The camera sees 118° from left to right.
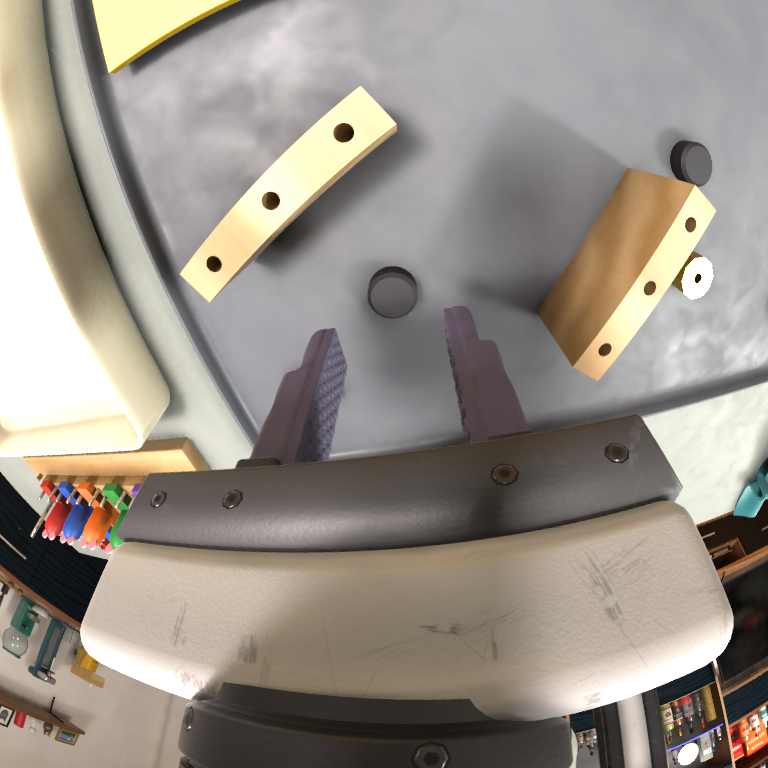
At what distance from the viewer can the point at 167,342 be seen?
0.731 ft

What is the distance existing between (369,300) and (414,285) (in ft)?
0.079

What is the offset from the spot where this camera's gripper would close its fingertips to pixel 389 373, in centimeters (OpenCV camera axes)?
(0.0, 1.2, 7.5)

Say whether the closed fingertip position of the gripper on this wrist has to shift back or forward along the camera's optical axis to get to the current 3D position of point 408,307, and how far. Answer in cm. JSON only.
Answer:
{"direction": "forward", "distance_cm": 3.6}

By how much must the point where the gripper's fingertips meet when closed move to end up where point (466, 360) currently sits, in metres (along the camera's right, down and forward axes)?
(0.021, 0.012, -0.041)

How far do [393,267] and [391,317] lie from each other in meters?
0.026

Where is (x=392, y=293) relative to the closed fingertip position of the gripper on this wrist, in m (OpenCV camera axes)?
(0.001, -0.027, 0.032)

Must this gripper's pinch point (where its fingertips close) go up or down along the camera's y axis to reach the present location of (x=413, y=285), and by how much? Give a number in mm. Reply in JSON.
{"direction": "up", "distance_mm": 31}

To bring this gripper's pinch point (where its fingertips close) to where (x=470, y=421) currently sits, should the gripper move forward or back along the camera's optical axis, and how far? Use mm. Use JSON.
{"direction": "back", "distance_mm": 63}

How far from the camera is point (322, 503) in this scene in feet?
0.202

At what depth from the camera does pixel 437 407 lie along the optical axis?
24.1 cm

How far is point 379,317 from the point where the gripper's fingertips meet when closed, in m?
0.057

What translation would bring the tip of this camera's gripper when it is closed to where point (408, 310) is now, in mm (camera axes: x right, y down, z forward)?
(9, -19, 37)

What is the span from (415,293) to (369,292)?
0.023 meters

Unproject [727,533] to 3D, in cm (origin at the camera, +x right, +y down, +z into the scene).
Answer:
(239.0, 104.0, 165.8)

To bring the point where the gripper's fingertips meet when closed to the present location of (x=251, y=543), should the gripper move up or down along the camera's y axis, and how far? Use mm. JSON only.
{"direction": "down", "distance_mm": 46}

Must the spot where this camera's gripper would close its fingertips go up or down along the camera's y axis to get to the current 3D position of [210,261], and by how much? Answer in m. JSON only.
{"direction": "up", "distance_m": 0.031}

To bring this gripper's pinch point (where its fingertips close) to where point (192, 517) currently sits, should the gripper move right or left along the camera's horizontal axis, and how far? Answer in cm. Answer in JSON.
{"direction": "left", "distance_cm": 4.1}

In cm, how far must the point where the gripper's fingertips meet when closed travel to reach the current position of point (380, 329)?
5.9

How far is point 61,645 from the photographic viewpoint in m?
1.220
